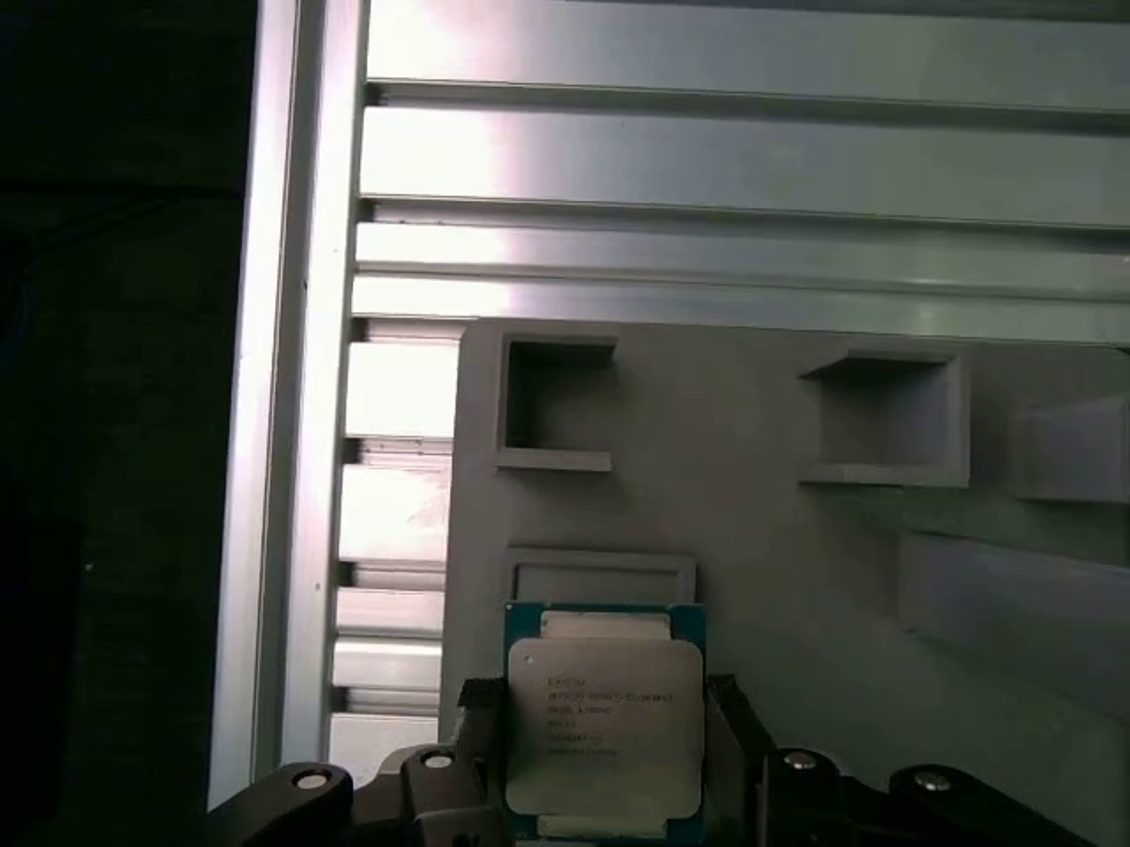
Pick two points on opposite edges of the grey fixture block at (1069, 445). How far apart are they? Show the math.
Physical size ≈ 2.7 cm
Edge pixels: (1069, 404), (1069, 500)
Size in pixels = 500 − 404 = 96 px
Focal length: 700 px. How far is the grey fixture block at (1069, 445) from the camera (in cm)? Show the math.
Distance from the camera = focal length × physical size ÷ size in pixels = 700 × 2.7 ÷ 96 = 19.7 cm
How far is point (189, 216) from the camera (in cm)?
109.6
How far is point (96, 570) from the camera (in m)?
1.065
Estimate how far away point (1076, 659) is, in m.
0.145
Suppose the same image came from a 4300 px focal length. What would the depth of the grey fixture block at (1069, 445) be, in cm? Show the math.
Distance from the camera = focal length × physical size ÷ size in pixels = 4300 × 2.7 ÷ 96 = 120.9 cm
